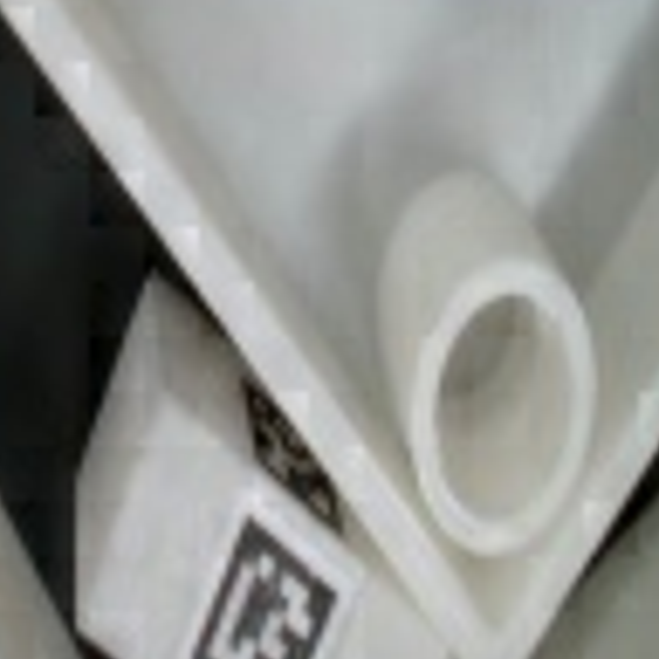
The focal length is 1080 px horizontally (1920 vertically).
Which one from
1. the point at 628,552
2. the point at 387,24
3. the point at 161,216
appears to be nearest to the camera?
the point at 161,216

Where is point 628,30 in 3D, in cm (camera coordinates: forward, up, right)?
(21.2, 3.2, 5.6)

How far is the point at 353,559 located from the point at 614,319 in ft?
0.190

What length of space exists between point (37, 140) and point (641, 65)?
0.378ft

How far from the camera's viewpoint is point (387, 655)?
0.206 m

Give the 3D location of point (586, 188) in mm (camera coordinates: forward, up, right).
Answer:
(218, 16, 50)

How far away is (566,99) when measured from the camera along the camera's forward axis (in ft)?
0.698

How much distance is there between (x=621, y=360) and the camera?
8.31 inches

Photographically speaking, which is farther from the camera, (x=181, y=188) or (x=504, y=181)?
(x=504, y=181)

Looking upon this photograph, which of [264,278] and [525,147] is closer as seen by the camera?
[264,278]

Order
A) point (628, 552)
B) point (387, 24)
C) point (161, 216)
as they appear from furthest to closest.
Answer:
point (628, 552) > point (387, 24) > point (161, 216)

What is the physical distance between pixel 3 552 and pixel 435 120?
0.312 feet

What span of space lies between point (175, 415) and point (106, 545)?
18 mm

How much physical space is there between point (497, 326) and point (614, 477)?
2.9cm

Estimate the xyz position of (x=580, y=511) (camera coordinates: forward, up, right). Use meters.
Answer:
(0.205, -0.018, 0.045)

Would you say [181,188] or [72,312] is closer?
[181,188]

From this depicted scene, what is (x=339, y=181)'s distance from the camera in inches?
8.15

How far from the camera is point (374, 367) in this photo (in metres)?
0.217

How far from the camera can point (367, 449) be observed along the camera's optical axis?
0.194 metres

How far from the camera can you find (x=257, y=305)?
0.182m

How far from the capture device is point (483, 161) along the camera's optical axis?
21.2cm

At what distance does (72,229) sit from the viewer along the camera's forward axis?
201 mm
